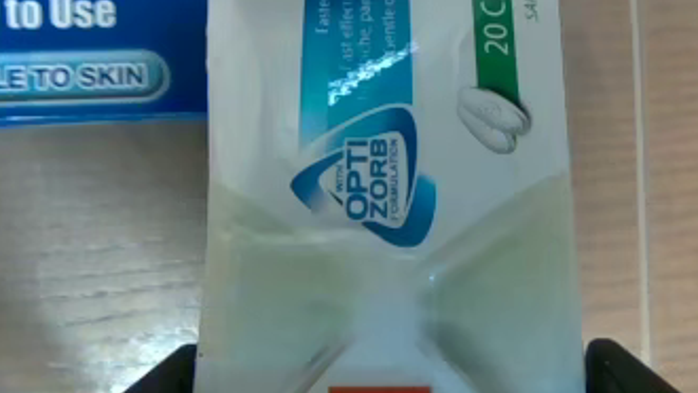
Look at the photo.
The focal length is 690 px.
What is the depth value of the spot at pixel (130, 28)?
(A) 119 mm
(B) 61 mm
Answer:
A
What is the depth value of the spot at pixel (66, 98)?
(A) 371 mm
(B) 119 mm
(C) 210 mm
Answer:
B
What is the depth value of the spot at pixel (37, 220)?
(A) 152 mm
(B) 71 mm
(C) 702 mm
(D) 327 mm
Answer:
A
